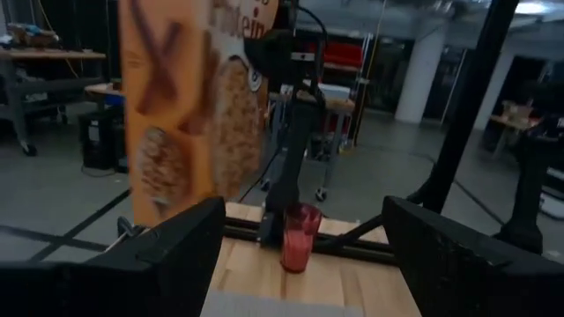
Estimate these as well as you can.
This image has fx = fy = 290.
<question>Where along the depth axis is the point at (137, 57), counting from the camera? Report lengths in m.</question>
<answer>0.20</answer>
<question>distance from camera to the point at (71, 251)? Report lengths in m.</question>
<answer>1.82</answer>
<question>The point at (338, 187) is further than the point at (404, 267) by how much? Report lengths in m.</question>
<answer>3.19</answer>
<question>Depth-wise, which is further back, the point at (95, 58) or the point at (18, 65)?</question>
<answer>point at (95, 58)</answer>
<question>Checking: how far is the point at (57, 214) from my camera right now? Report lengths in m.</question>
<answer>2.15</answer>
<question>How much is the distance from the point at (404, 267) to the point at (71, 251)? Report lengths in m.</question>
<answer>2.29</answer>
<question>What is the Euclidean distance between the point at (95, 58) and the point at (338, 187)? Report lengths in m.</question>
<answer>3.50</answer>
